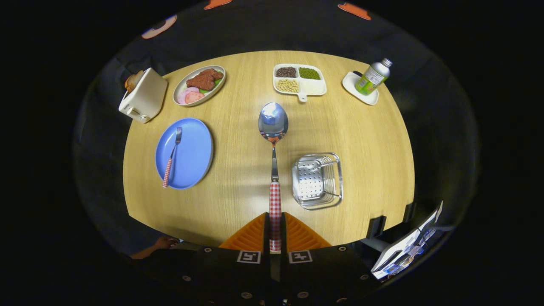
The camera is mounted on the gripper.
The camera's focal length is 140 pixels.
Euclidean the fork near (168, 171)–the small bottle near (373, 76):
0.643m
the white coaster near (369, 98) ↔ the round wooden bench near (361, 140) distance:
0.193m
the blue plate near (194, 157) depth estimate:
0.322m
